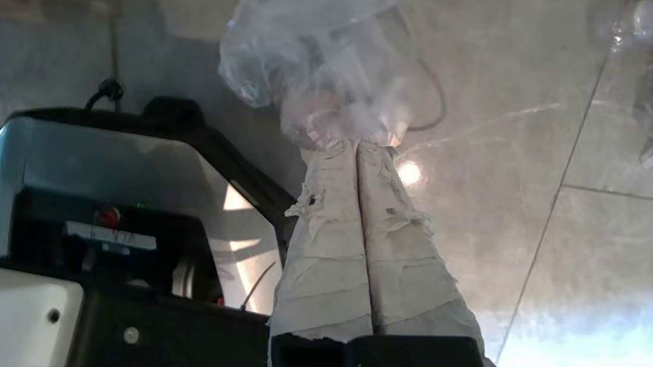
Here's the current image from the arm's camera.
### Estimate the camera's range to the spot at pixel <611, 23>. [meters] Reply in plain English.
Depth: 0.566 m.

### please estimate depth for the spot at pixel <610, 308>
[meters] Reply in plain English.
Around 0.723 m.

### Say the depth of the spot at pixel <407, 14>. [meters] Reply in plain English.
Around 0.599 m.

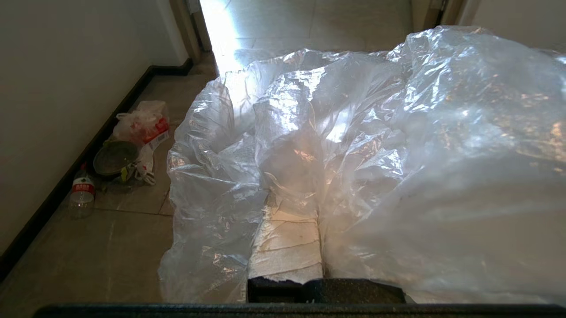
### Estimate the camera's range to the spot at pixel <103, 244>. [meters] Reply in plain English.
Depth: 0.847 m.

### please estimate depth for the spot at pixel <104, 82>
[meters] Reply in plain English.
Around 1.129 m.

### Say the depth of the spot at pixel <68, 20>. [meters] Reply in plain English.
Around 0.961 m.

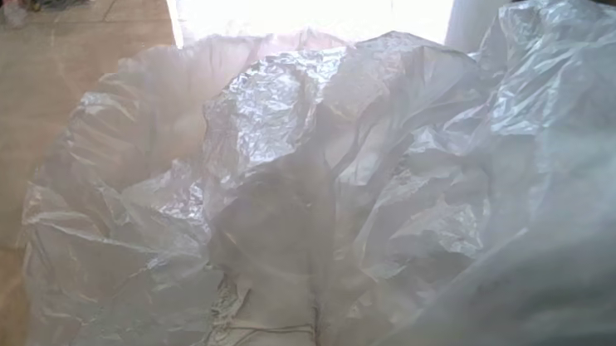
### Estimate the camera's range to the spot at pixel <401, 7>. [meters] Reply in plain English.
Depth: 1.545 m.

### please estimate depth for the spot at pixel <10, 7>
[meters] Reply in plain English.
Around 1.513 m.

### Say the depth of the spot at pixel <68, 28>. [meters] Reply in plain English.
Around 1.507 m.

